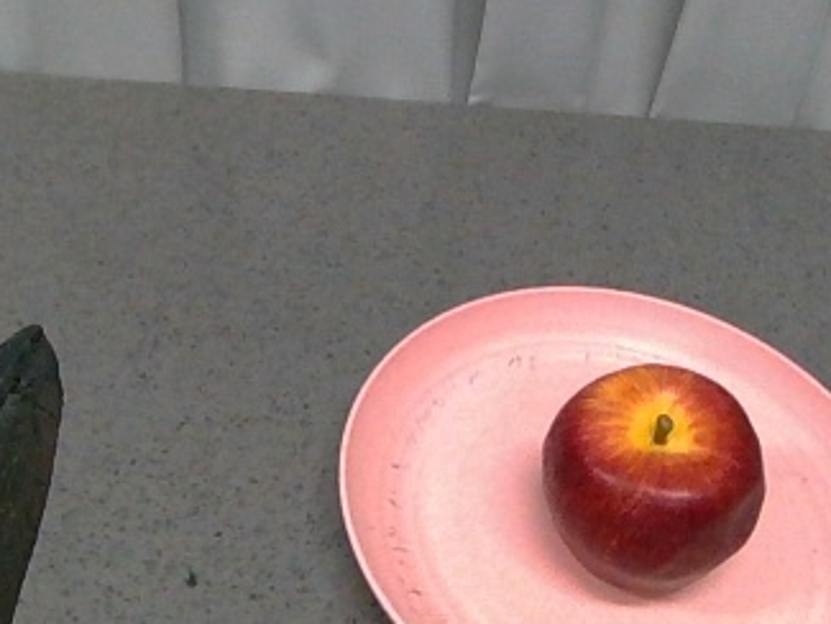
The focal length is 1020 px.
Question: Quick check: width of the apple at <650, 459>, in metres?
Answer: 0.079 m

